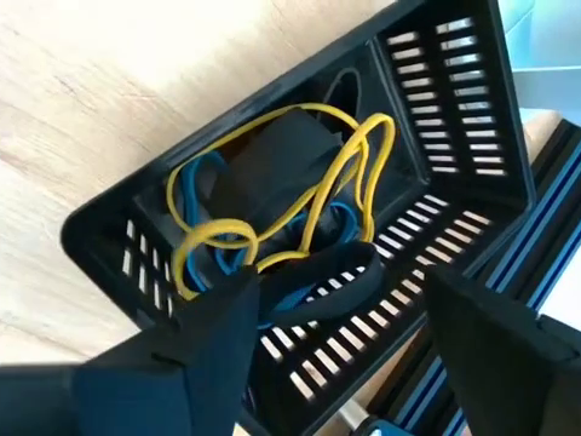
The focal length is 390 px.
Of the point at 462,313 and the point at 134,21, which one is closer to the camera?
the point at 462,313

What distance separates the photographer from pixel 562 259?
0.28 metres

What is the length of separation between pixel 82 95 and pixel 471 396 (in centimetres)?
14.2

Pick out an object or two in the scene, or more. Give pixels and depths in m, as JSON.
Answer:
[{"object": "small black basket", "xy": [455, 133], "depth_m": 0.179}]

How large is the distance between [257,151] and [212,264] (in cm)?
5.5

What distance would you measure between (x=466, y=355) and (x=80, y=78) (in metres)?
0.14

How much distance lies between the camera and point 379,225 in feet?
0.66

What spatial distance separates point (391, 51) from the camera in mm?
173

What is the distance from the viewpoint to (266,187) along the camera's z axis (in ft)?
0.44

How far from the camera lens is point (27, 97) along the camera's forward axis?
0.13 m

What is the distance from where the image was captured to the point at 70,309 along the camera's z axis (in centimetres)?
14.8

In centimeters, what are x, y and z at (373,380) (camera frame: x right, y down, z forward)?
(5.0, 9.9, 23.6)

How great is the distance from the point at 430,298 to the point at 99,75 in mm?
126

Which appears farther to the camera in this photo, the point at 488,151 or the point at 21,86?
the point at 488,151

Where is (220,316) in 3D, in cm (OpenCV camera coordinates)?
(-1.3, 1.8, 7.4)

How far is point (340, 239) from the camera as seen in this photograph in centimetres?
19.1

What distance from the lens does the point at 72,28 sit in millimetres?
127

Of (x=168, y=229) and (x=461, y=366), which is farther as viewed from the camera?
(x=168, y=229)
